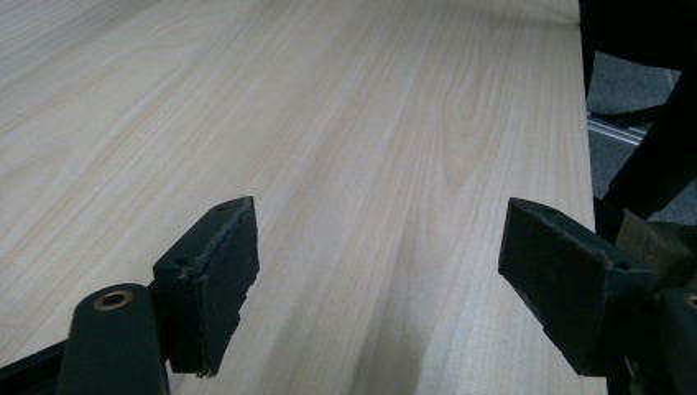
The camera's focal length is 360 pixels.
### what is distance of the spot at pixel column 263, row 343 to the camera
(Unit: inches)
~4.8 inches.

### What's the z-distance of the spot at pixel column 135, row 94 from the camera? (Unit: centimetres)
~18.2 centimetres.

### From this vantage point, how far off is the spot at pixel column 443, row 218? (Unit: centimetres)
~16.2 centimetres.

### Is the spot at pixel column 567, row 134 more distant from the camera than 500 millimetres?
No.

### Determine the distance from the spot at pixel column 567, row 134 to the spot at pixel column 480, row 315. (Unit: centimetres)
~13.0 centimetres.

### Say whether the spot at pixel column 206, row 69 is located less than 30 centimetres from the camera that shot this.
Yes.

